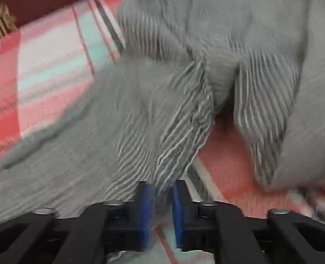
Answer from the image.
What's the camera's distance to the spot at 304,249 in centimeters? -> 7.2
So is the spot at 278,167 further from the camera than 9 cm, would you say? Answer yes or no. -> Yes
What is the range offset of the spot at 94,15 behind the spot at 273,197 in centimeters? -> 19.0
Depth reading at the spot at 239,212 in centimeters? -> 9.7
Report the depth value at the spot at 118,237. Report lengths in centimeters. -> 9.5
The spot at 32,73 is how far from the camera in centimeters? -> 32.5
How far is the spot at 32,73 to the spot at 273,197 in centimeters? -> 26.7
